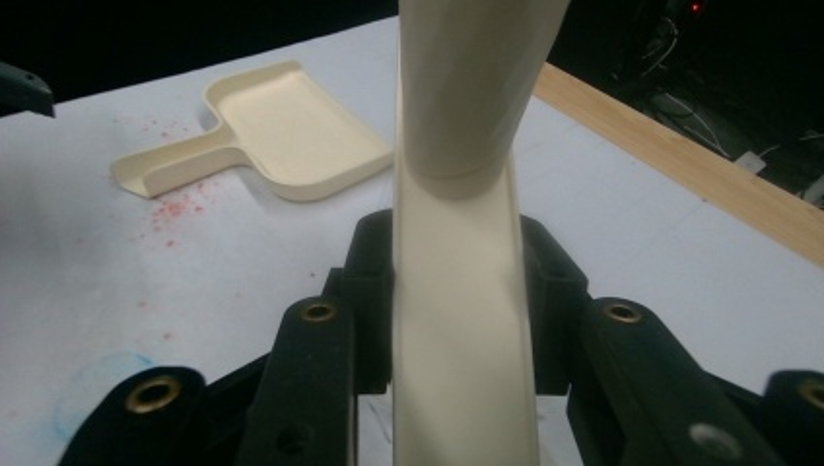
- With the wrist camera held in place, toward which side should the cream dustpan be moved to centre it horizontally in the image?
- Right
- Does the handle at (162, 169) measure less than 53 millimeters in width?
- Yes
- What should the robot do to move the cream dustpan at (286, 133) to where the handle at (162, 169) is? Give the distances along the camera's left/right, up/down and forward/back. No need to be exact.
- 67 millimeters left; 40 millimeters down; 64 millimeters back
